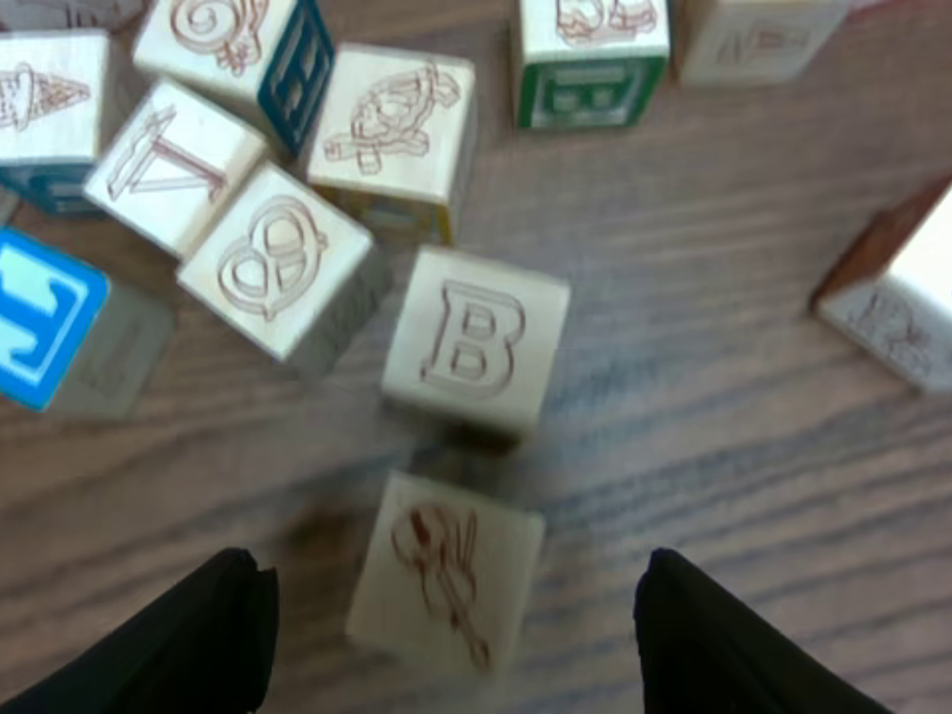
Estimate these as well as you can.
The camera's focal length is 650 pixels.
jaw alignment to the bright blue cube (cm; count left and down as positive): (8, -2)
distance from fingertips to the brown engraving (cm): 2
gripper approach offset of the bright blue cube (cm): 5
